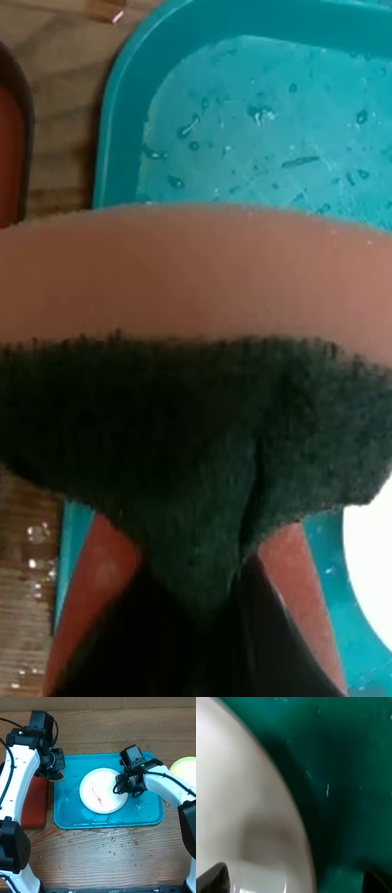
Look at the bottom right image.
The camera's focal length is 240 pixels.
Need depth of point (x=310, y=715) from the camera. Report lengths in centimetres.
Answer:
9.8
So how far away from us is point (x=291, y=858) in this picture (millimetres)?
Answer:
104
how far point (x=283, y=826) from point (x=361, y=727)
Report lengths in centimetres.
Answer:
5.1
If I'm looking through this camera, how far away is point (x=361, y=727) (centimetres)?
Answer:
9.5
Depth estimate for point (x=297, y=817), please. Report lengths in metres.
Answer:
0.103
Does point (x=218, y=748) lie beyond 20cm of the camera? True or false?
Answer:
False.
